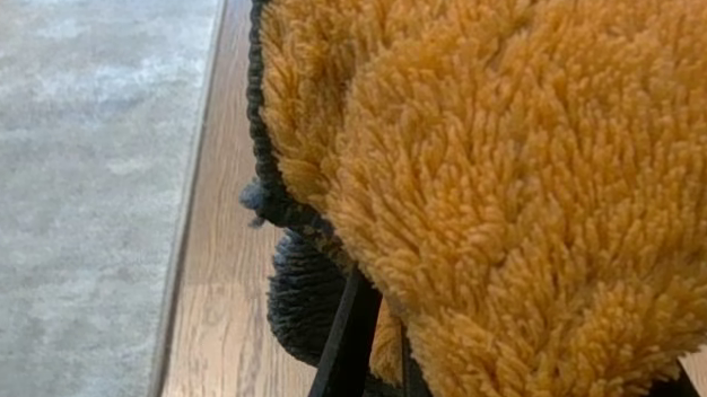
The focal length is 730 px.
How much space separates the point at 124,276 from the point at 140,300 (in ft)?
0.152

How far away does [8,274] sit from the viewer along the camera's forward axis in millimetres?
1005

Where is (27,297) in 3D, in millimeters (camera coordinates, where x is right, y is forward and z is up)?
(-423, 979, -130)

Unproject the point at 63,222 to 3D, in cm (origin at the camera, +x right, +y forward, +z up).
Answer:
(-40.3, 105.1, -3.5)

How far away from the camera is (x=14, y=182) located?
1104 mm

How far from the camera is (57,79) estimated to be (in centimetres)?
123.5

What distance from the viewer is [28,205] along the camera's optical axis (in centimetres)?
107.4

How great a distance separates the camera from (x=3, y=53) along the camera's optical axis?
128.4 centimetres

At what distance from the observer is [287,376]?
0.883m

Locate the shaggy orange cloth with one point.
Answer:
(600,113)

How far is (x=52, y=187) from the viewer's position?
42.98 inches

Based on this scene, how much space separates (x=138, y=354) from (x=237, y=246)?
19.3cm

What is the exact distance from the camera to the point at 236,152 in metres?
1.113

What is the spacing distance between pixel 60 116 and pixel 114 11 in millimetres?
256

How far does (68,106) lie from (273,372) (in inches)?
23.03
